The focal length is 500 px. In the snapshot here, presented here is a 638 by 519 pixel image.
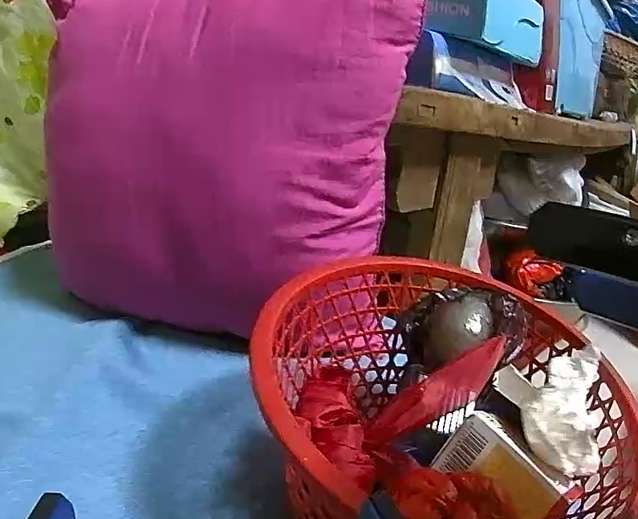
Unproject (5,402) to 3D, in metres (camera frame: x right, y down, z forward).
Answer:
(-0.271, 0.116, 0.351)

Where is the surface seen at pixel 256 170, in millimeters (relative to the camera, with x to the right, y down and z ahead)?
(-45, -68, 371)

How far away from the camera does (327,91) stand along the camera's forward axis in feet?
1.169

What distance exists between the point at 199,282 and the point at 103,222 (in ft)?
0.367

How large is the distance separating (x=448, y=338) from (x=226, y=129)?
22.2 cm

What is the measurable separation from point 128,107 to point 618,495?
0.446 m

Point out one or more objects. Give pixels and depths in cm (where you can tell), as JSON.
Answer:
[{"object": "round red plastic mesh basket", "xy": [278, 336]}, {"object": "crumpled white paper wad", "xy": [562, 410], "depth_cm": 24.1}, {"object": "square magenta cushion", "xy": [222, 143], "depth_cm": 37.2}]

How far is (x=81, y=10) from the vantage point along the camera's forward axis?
0.416 meters

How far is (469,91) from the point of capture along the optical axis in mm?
575

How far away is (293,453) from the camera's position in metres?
0.182

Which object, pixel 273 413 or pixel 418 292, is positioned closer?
pixel 273 413

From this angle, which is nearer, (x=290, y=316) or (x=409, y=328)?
(x=290, y=316)

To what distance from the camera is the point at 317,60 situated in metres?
0.351

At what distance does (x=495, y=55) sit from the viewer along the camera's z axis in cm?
68.5

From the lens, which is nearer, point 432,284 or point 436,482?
point 436,482

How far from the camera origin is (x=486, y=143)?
0.675 metres

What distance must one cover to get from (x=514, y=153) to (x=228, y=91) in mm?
1011

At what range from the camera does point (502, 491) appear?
0.216 metres
